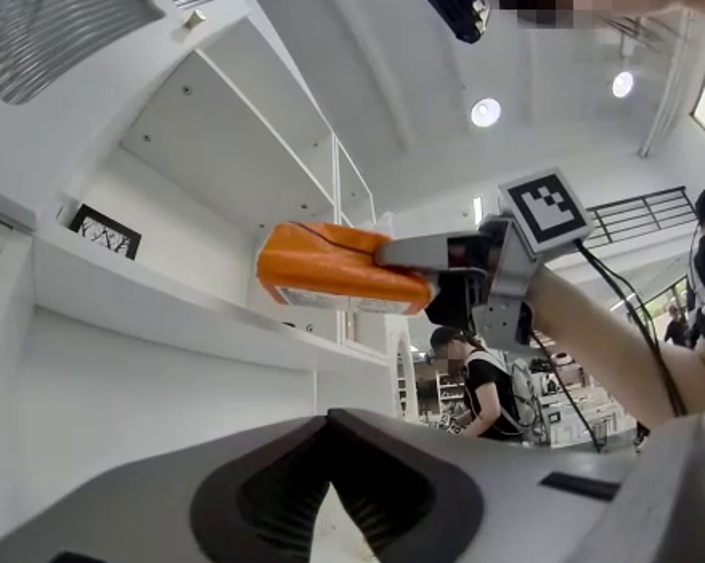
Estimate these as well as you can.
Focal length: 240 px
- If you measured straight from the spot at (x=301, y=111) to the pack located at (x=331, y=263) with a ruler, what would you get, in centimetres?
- 58.7 cm.
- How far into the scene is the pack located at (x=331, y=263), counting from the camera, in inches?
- 8.3 in.
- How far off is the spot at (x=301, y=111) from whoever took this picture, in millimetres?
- 575 mm.
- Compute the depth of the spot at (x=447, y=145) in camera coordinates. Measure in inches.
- 139.7 in.
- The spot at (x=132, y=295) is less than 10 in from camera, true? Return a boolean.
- True
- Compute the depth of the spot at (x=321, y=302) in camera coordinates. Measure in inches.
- 9.1 in.
